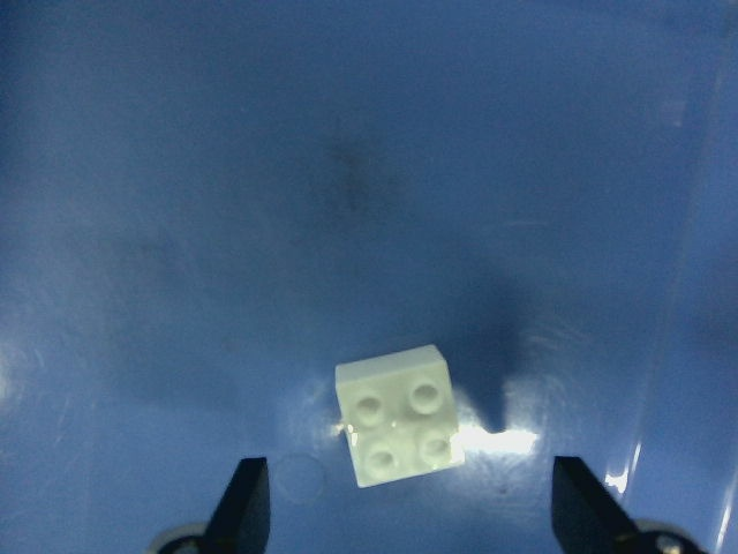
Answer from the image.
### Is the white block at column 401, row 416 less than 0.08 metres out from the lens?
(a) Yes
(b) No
(b)

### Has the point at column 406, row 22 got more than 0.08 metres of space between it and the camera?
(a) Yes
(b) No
(a)

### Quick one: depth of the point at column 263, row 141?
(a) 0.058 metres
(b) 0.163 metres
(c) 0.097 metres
(b)

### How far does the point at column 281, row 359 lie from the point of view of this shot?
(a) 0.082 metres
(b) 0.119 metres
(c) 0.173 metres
(c)

